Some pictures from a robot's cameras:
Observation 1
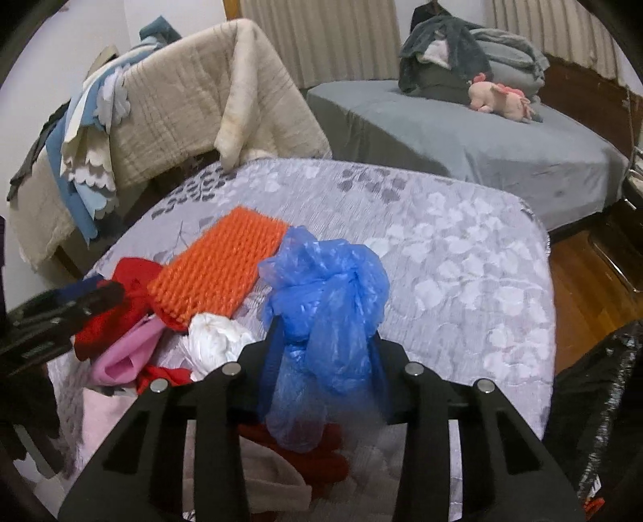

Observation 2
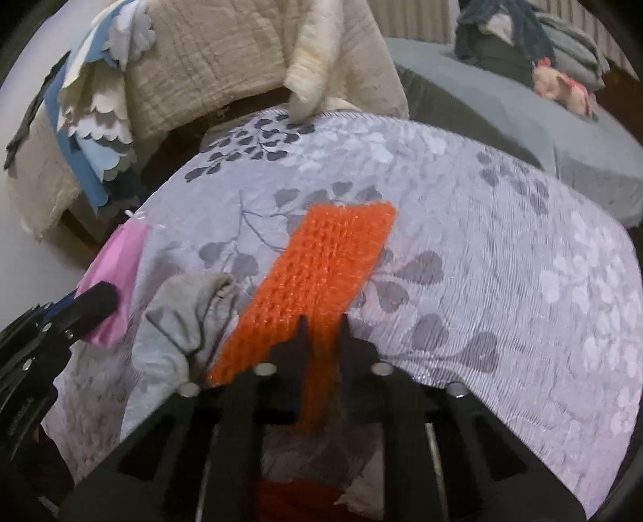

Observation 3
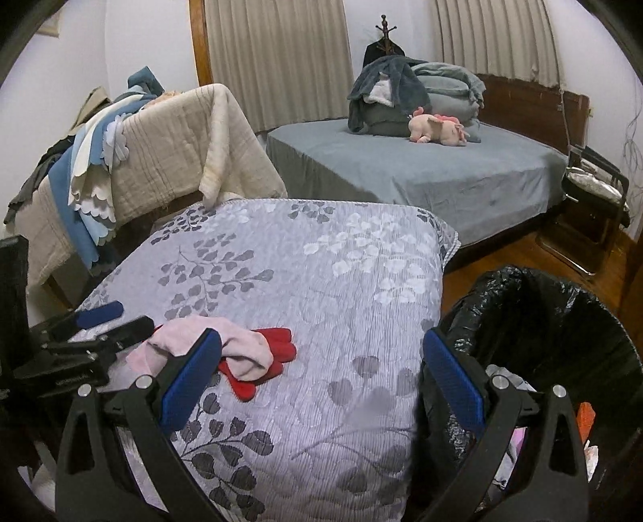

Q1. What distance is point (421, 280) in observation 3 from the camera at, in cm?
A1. 26.4 cm

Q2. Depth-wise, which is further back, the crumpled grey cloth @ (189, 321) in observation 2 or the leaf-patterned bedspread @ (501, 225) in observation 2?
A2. the leaf-patterned bedspread

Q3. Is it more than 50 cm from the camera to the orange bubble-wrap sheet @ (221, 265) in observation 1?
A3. nope

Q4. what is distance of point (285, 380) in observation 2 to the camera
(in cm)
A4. 7.4 cm

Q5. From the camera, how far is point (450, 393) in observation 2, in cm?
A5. 6.2 cm

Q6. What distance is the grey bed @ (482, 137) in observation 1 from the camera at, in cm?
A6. 47.2 cm

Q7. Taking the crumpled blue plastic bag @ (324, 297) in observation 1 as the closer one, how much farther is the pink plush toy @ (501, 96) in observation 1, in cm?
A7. 51.2 cm

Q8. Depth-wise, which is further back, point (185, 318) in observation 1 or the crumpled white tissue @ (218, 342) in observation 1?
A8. point (185, 318) in observation 1

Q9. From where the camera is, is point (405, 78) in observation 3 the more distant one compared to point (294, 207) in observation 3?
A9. yep

